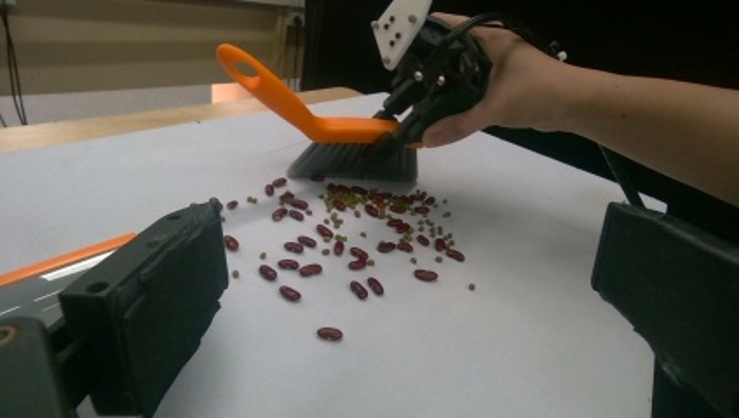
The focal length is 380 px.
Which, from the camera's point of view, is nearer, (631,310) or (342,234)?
(631,310)

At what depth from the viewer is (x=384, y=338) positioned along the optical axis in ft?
0.775

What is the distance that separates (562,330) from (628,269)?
0.221m

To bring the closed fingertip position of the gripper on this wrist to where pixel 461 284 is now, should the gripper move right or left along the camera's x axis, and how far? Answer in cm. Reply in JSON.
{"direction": "right", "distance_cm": 6.1}

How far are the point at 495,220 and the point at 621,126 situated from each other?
139 millimetres

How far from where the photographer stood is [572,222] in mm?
425

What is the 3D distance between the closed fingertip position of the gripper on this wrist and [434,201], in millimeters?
298

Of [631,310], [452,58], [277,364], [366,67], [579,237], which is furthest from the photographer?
[366,67]

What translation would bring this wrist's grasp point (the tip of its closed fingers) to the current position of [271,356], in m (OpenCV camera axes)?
(-0.065, 0.080, 0.098)

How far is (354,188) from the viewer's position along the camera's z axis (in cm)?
38.7

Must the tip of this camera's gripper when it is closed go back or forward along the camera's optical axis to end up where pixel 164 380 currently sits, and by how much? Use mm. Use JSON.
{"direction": "back", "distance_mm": 44}

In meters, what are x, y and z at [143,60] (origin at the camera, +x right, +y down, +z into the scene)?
(-0.864, -0.571, 1.437)

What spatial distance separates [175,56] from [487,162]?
1.474 metres

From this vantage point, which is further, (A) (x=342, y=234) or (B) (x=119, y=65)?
(B) (x=119, y=65)

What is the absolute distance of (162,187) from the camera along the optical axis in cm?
32.8

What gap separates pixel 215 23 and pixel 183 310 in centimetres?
178.6

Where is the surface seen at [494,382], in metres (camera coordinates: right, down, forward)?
(0.074, 0.103, 0.224)

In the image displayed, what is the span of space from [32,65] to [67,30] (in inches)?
6.15

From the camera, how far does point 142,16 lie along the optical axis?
1.363 meters

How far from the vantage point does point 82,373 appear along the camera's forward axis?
0.057 m

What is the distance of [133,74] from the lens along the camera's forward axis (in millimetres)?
1435

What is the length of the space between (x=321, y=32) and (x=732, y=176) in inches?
56.67

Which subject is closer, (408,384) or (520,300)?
(408,384)

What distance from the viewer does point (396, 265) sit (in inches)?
11.79

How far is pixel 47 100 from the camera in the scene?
1281 millimetres

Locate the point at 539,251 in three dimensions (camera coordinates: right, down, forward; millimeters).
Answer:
(161, 40, 357)

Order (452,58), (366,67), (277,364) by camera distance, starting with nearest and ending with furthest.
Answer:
(277,364), (452,58), (366,67)
